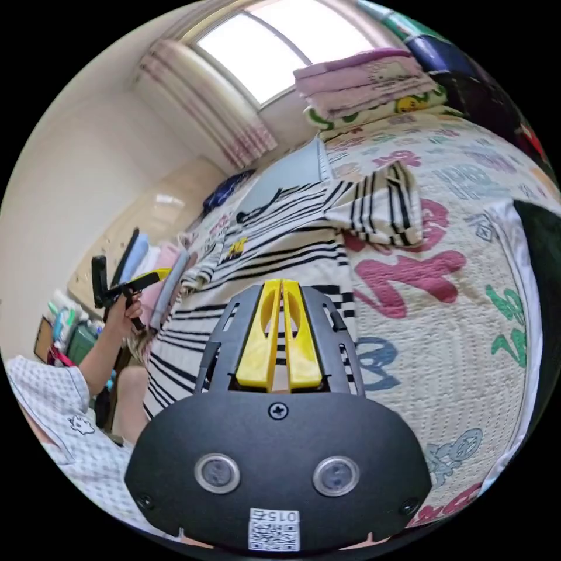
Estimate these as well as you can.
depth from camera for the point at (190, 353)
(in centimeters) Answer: 35.3
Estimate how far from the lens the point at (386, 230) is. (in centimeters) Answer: 25.6
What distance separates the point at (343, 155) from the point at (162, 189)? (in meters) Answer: 2.067
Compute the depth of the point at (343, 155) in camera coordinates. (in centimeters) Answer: 59.5
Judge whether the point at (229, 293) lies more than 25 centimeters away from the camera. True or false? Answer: True.
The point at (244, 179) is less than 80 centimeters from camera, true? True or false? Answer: False.
